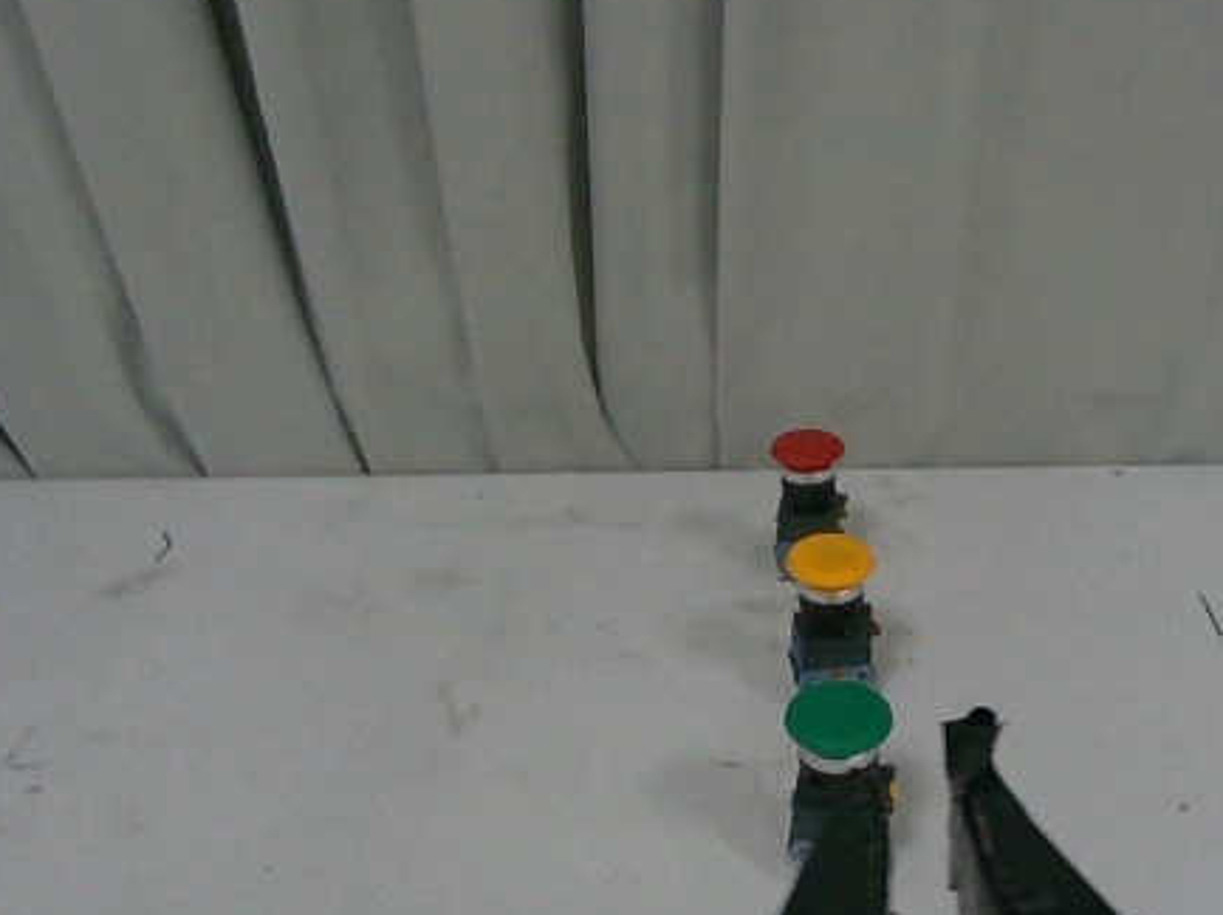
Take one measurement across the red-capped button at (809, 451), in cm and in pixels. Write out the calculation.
Physical span ≈ 3.6 cm
Opposite edges: (772, 451), (843, 451)
Apparent span = 843 - 772 = 71 px
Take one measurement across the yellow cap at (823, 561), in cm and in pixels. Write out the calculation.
Physical span ≈ 3.7 cm
Opposite edges: (789, 561), (874, 561)
Apparent span = 874 - 789 = 85 px
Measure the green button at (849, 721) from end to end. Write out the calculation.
Physical span ≈ 3.7 cm
Opposite edges: (786, 721), (891, 721)
Apparent span = 891 - 786 = 105 px
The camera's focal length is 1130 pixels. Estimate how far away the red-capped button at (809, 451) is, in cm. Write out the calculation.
Depth = focal length · physical span / apparent span = 1130 · 3.6 / 71 = 57.3 cm
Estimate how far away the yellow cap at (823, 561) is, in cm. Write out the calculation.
Depth = focal length · physical span / apparent span = 1130 · 3.7 / 85 = 49.2 cm
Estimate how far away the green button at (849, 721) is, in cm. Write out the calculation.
Depth = focal length · physical span / apparent span = 1130 · 3.7 / 105 = 39.8 cm
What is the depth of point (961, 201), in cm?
60.7
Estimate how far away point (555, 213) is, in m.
0.61
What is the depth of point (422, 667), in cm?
55.5
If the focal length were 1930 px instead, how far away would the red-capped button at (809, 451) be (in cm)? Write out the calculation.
Depth = focal length · physical span / apparent span = 1930 · 3.6 / 71 = 97.9 cm
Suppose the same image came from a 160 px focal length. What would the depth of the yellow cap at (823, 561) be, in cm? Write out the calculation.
Depth = focal length · physical span / apparent span = 160 · 3.7 / 85 = 7.0 cm
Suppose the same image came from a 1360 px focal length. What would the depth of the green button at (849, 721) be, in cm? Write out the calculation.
Depth = focal length · physical span / apparent span = 1360 · 3.7 / 105 = 47.9 cm
